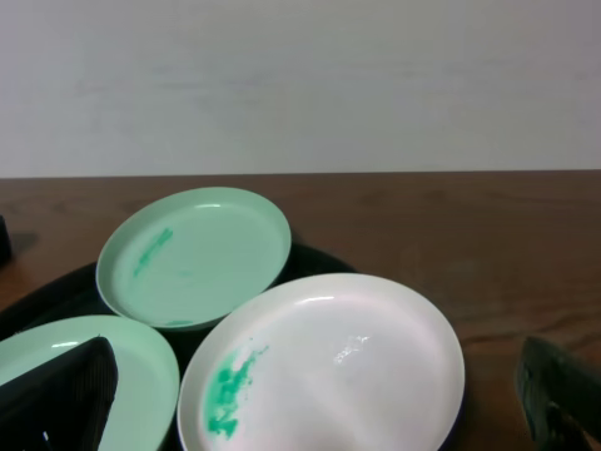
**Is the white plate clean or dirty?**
The white plate is dirty, with a green smear on it.

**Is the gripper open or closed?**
The gripper is open.

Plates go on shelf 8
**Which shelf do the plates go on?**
Shelf 8

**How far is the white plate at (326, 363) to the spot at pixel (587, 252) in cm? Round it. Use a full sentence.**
A string stretched from the white plate at (326, 363) to the spot at pixel (587, 252) would measure 30 centimetres.

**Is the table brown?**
Yes, it's brown.

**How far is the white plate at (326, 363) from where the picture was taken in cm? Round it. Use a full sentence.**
The white plate at (326, 363) lies at roughly 28 centimetres from the camera.

